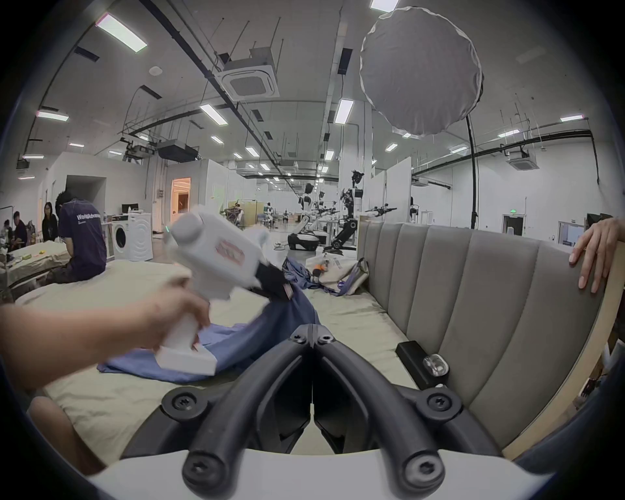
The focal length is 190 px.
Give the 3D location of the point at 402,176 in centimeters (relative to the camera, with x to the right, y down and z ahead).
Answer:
(137.1, -112.8, 246.7)

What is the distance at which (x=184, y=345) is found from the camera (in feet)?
0.513

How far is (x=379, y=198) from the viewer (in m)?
3.475

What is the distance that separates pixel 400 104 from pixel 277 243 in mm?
4206

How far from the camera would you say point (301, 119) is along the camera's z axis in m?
5.961

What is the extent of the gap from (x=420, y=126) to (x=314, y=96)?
6300 millimetres

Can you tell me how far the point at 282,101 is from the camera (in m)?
5.444

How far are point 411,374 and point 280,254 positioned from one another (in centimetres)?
369.3

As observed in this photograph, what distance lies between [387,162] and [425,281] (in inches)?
330.18

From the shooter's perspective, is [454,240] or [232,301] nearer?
[454,240]

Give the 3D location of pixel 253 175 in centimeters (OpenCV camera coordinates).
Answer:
(-253.6, -324.4, 734.4)

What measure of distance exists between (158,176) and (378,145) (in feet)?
30.545

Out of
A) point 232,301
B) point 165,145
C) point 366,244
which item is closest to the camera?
point 232,301

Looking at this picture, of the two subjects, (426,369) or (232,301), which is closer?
(426,369)

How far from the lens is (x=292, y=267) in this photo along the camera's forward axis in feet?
3.467

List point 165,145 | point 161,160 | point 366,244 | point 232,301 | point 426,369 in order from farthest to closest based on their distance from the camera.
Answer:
point 161,160
point 165,145
point 366,244
point 232,301
point 426,369

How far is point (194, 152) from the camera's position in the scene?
590.6cm

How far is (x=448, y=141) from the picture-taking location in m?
5.459

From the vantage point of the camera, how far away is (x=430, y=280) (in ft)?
1.387

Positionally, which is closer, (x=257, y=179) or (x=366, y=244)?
(x=366, y=244)

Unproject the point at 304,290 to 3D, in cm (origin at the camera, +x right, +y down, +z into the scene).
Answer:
(-3.8, 19.3, 88.2)

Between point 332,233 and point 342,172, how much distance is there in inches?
101.17

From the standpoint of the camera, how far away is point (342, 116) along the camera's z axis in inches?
151.43
